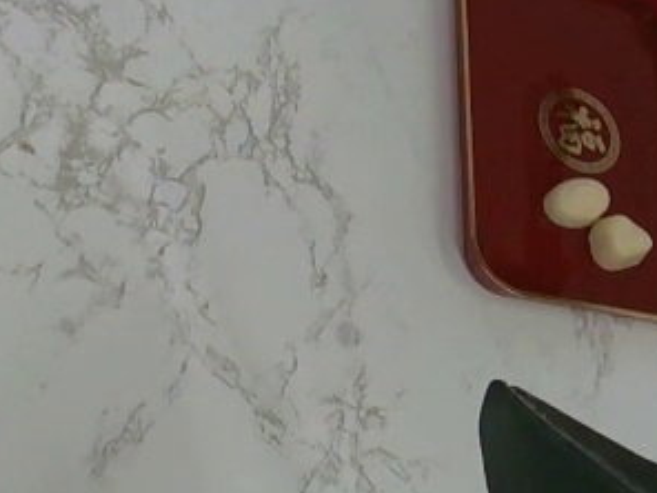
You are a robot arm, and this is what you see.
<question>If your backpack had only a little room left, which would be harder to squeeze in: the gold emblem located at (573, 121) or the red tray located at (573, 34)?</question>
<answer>The red tray.</answer>
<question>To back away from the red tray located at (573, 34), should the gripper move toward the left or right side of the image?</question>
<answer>Left.</answer>
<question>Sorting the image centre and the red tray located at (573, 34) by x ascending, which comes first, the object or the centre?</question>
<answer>The centre.</answer>
